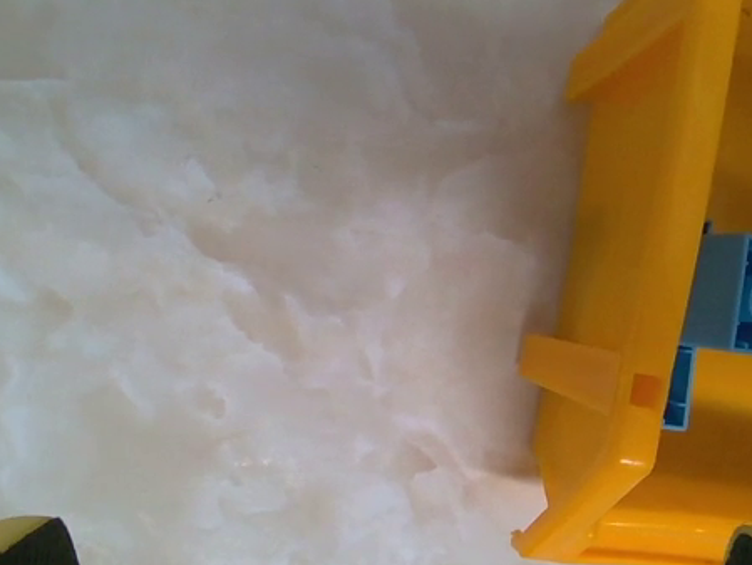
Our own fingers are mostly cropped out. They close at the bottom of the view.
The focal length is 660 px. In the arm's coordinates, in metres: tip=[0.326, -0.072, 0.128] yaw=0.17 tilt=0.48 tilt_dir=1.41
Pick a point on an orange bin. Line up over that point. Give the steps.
Orange bin: pixel (623, 227)
Where the gripper would land: (333, 421)
Offset right in the image ≈ 0.072 m
Offset up in the image ≈ 0.058 m
Image right, in the arm's axes = (cos(yaw), sin(yaw)) = (cos(0.17), sin(0.17)) = (0.986, 0.169)
Image up, in the arm's axes = (-sin(yaw), cos(yaw)) = (-0.169, 0.986)
Move = offset right · image right + offset up · image up = 0.072 · (0.986, 0.169) + 0.058 · (-0.169, 0.986) = (0.061, 0.069) m
New position = tip + move = (0.326, -0.072) + (0.061, 0.069) = (0.387, -0.003) m
Distance to move = √(0.061² + 0.069²) = 0.092 m
Lined up before moving (within 0.02 m)? 0.092 ≥ 0.02, so no
